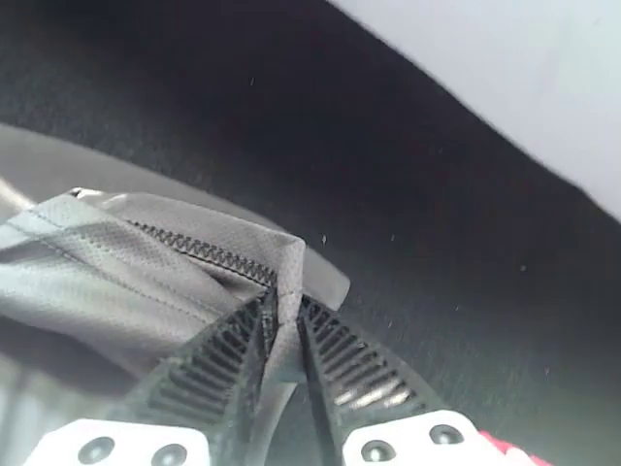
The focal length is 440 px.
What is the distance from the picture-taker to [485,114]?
0.854ft

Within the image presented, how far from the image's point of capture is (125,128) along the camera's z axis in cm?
20.1

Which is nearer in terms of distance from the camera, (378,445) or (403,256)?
(378,445)

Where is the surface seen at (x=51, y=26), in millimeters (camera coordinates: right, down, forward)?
(-117, -92, 203)

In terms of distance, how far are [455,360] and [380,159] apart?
4.29 inches

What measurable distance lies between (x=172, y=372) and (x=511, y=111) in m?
0.25

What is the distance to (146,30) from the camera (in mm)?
218

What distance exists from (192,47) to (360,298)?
15.1 centimetres

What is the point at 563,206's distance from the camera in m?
0.26

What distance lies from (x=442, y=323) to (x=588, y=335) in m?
0.09

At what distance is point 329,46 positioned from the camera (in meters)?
0.25

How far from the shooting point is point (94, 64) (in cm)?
20.4

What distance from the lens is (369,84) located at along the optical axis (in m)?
0.25

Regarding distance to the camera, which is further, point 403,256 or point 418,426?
point 403,256

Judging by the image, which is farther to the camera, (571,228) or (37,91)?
(571,228)

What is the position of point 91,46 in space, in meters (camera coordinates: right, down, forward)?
(-0.100, -0.084, 0.206)

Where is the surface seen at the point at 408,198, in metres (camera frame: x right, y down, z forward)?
(0.055, -0.015, 0.235)

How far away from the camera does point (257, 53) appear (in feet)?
0.76

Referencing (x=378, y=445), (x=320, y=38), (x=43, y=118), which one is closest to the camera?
(x=378, y=445)

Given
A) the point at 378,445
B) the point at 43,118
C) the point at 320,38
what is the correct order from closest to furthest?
the point at 378,445
the point at 43,118
the point at 320,38

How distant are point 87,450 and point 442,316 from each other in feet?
0.61

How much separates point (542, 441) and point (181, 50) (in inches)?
10.39

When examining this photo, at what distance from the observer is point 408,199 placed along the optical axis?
23.5 centimetres
